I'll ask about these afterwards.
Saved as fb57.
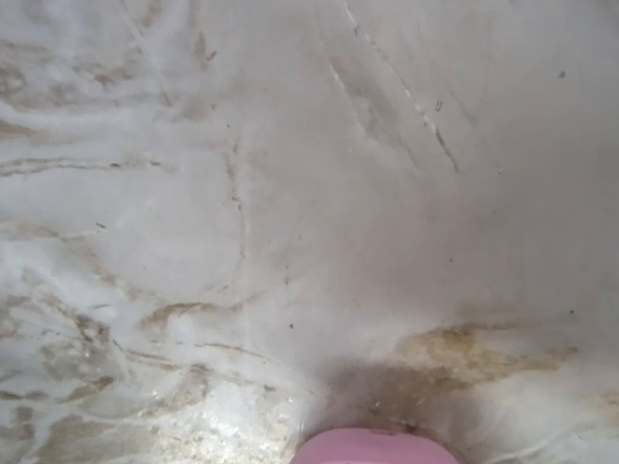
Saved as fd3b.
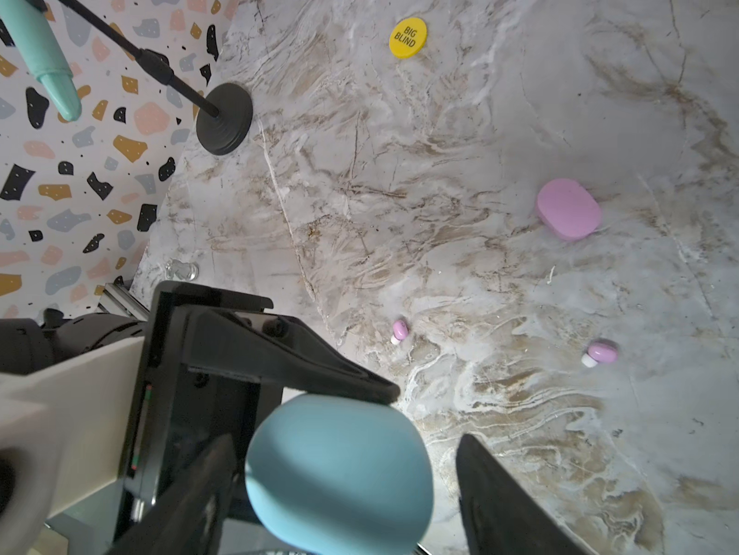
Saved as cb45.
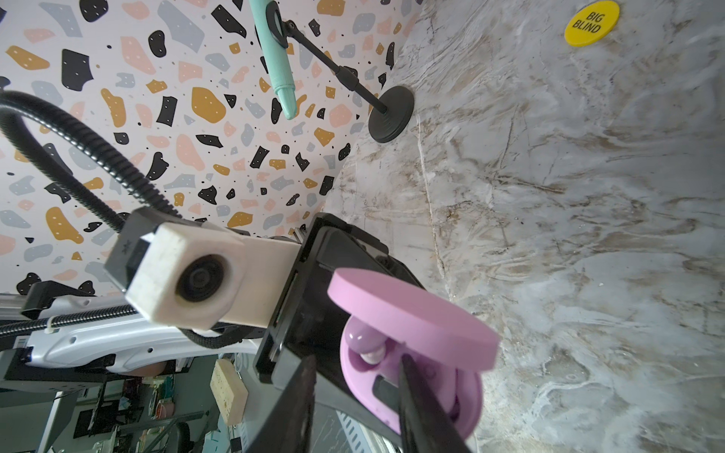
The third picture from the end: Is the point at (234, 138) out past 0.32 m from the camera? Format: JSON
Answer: {"answer": false}
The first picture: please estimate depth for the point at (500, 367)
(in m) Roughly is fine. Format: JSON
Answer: {"answer_m": 0.12}
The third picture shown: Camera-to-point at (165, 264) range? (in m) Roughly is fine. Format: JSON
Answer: {"answer_m": 0.09}
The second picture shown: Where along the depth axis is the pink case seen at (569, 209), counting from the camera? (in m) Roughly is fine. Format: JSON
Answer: {"answer_m": 0.32}
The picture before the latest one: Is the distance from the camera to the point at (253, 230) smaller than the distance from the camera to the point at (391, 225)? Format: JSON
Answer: {"answer": false}
